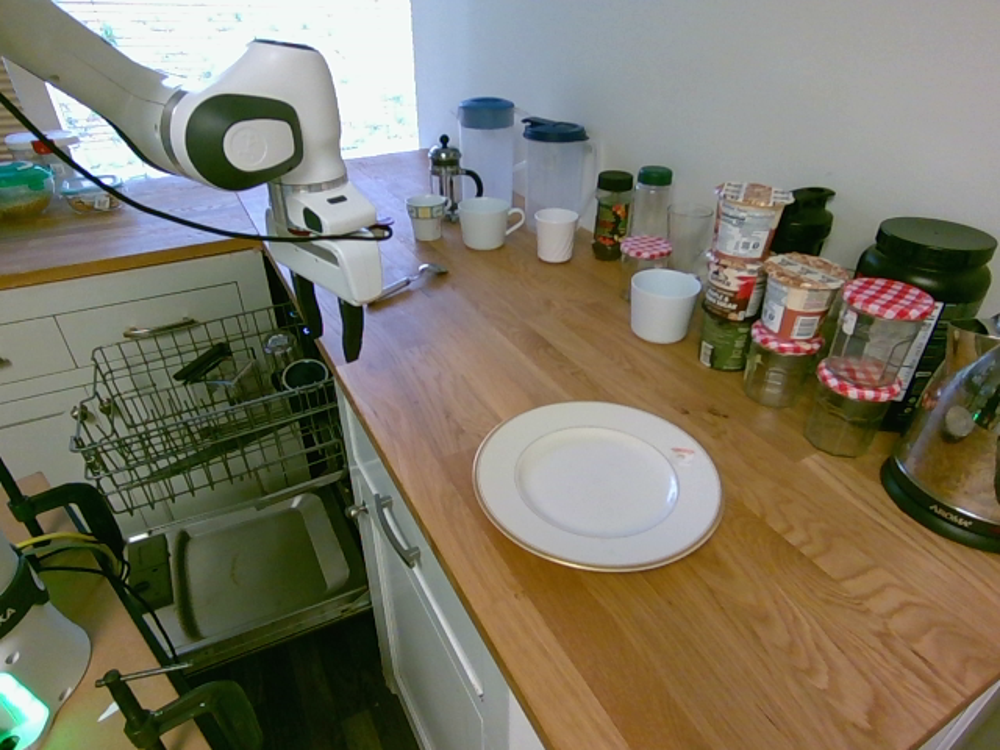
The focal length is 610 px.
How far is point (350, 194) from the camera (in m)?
0.668
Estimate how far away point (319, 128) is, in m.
0.622
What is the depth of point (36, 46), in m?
0.506
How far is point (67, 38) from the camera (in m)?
0.526
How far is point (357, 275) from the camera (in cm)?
65.7
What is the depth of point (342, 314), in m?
0.722
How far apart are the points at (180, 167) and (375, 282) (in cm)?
21.4
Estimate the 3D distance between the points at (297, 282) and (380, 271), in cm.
16.2
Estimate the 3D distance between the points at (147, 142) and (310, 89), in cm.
16.6
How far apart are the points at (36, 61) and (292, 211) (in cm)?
23.6
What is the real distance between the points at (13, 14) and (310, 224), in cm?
27.5
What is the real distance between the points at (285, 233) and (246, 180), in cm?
16.7
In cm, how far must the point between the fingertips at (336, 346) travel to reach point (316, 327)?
4.3
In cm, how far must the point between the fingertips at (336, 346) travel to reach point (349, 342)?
6.0
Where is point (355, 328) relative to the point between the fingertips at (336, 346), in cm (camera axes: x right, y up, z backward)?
3.8, 1.8, 5.7
